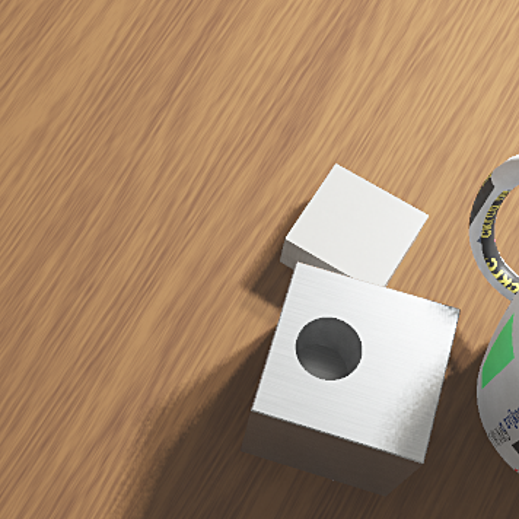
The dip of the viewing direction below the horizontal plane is 66 degrees.
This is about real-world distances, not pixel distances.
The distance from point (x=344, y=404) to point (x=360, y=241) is 0.095 m.
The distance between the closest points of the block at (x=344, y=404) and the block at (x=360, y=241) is 0.016 m.
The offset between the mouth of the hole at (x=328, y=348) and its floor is 0.032 m.
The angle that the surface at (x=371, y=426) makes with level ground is 0 degrees.
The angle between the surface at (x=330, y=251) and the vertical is 90 degrees.
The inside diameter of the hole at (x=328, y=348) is 0.024 m.
